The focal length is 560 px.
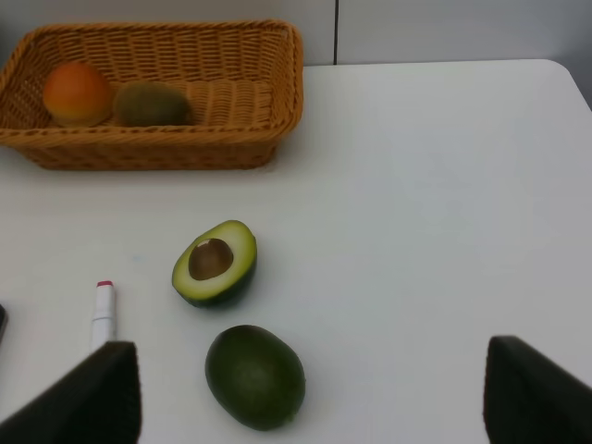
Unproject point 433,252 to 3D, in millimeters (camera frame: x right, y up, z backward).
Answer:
(118, -26, -493)

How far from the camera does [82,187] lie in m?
0.542

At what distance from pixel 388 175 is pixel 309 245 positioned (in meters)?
0.119

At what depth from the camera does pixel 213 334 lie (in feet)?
1.438

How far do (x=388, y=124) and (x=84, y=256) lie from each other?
33.4cm

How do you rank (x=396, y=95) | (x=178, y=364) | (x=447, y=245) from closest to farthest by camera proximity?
(x=178, y=364)
(x=447, y=245)
(x=396, y=95)

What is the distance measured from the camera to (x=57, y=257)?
48.6cm

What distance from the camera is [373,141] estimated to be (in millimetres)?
590

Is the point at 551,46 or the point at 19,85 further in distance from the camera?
the point at 551,46

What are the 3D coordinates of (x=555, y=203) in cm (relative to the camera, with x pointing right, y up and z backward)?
(24.1, 1.9, -53.3)

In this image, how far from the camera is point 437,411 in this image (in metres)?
0.400

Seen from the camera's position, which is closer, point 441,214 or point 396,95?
point 441,214

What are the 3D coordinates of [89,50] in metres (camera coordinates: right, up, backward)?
(-0.229, 0.189, -0.624)

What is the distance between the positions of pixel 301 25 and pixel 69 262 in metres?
0.359

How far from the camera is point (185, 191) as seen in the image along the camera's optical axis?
1.769 feet

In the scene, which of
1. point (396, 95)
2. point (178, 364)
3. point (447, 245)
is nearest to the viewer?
point (178, 364)

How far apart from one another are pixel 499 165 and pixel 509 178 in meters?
0.020

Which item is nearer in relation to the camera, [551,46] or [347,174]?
[347,174]

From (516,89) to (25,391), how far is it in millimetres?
576

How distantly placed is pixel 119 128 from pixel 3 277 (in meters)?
0.157

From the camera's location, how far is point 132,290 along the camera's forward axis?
46.4 cm

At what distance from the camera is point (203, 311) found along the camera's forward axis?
0.452 meters

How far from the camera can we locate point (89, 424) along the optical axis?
0.089m
